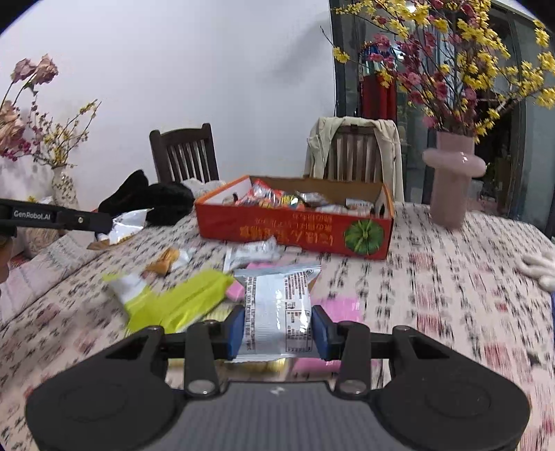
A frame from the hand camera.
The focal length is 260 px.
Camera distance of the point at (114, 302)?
Roughly 0.294 meters.
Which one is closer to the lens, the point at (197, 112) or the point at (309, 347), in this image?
The point at (309, 347).
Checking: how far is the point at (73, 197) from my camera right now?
Roughly 0.519 meters.
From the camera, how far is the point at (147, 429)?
Roughly 0.037 meters.
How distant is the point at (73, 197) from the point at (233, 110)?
Roughly 1.201 meters.
